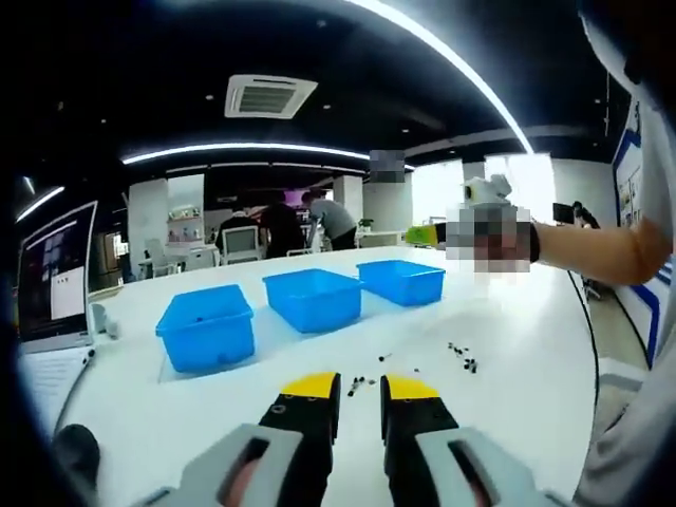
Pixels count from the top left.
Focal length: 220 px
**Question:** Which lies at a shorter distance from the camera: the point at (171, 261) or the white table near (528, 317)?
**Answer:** white table near (528, 317)

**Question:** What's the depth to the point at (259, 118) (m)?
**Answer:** 2.35

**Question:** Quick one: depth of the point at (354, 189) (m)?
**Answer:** 5.27

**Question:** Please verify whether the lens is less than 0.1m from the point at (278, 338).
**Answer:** no

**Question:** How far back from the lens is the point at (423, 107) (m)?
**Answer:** 2.35

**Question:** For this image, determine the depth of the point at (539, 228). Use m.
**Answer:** 0.25

